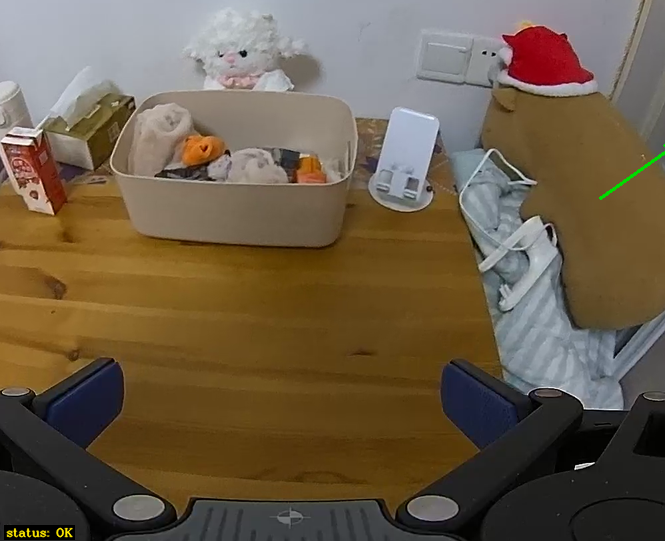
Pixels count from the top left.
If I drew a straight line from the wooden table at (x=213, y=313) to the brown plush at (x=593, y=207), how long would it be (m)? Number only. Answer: 0.515
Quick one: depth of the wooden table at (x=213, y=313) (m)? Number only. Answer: 0.553
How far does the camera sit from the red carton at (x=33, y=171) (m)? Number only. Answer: 0.574
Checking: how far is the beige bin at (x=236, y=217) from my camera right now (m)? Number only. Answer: 0.563
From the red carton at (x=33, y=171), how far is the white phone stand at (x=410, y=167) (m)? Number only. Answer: 0.508
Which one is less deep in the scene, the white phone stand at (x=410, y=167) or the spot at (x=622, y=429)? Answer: spot at (x=622, y=429)
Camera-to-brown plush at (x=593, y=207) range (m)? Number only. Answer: 0.612
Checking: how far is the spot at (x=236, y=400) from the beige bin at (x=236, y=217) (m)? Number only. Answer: 0.209
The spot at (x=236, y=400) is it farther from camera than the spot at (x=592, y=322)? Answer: no
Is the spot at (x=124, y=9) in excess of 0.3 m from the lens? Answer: yes
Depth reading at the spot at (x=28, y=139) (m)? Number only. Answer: 0.545
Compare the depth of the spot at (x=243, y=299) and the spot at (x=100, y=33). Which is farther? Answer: spot at (x=100, y=33)
